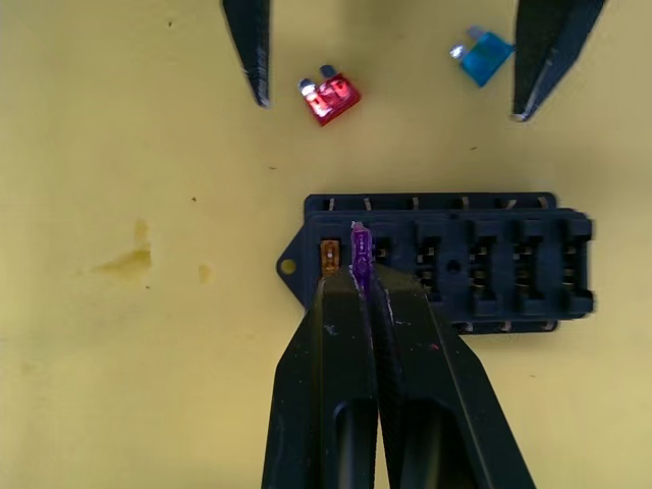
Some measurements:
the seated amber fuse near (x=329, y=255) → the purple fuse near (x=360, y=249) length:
3.0 cm
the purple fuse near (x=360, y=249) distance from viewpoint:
9.9 cm
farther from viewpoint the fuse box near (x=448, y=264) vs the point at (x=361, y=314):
the fuse box near (x=448, y=264)
